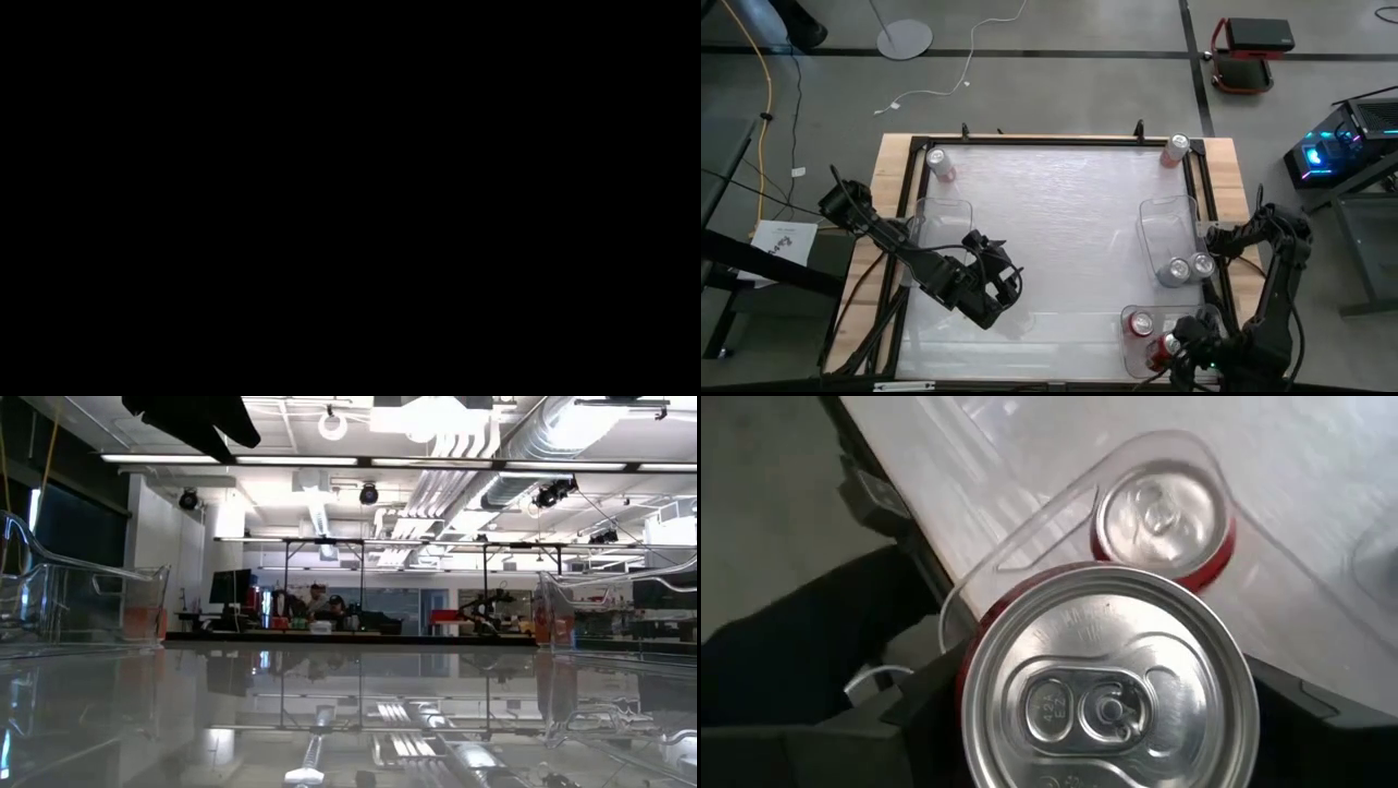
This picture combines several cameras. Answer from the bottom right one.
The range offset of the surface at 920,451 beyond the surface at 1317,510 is 10 cm.
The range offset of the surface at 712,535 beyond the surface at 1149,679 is 146 cm.
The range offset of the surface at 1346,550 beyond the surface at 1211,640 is 17 cm.
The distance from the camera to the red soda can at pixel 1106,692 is 7 cm.
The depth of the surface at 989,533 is 32 cm.
